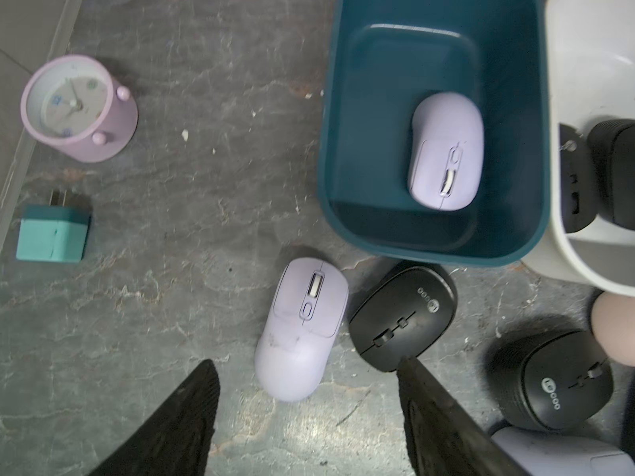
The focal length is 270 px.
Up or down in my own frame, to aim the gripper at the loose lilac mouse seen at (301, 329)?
down
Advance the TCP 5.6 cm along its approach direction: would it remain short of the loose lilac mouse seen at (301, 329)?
yes
